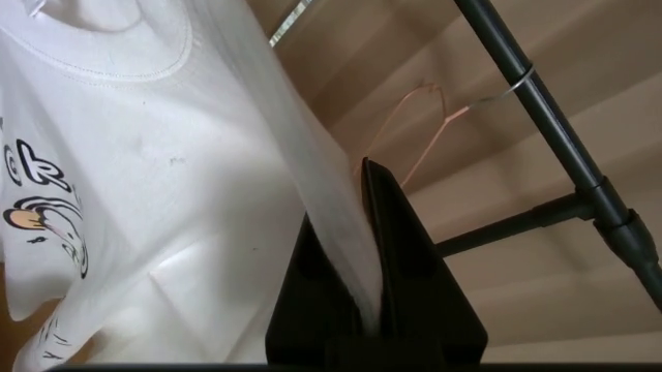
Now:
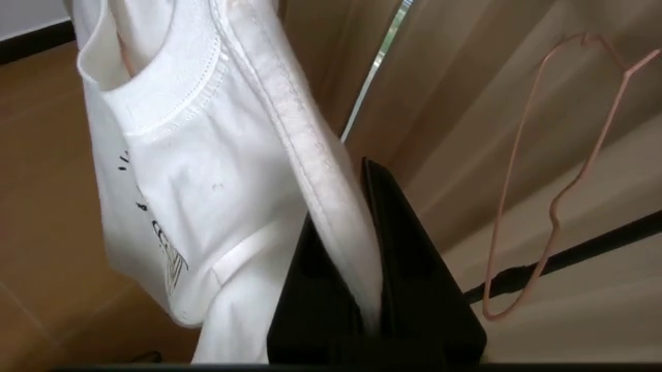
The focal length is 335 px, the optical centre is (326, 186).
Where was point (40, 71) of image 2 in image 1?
out of view
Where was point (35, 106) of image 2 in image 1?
out of view
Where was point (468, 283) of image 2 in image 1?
hidden
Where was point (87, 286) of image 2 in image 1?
out of view
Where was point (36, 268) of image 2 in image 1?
out of view
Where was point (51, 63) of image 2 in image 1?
out of view
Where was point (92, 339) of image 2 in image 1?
out of view
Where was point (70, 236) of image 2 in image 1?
out of view
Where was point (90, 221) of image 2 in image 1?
out of view
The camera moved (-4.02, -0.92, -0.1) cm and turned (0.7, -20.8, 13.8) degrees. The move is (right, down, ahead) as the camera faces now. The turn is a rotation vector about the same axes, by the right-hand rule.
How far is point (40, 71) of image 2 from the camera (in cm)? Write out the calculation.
In image 1: out of view, so can't triangulate
Depth ≈ 138.5 cm
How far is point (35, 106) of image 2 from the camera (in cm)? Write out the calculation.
In image 1: out of view, so can't triangulate
Depth ≈ 129.4 cm
